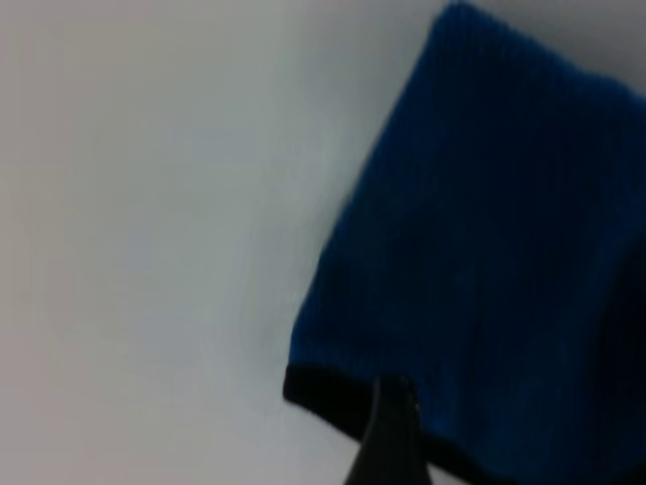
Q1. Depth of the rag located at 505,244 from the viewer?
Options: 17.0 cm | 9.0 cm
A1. 17.0 cm

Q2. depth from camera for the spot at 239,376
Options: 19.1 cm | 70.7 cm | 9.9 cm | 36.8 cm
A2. 19.1 cm

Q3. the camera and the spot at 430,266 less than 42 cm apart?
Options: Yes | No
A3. Yes

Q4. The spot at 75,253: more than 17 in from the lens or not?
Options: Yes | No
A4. No

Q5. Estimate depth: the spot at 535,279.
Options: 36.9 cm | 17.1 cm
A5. 17.1 cm

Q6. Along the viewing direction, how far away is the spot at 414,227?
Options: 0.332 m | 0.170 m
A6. 0.170 m

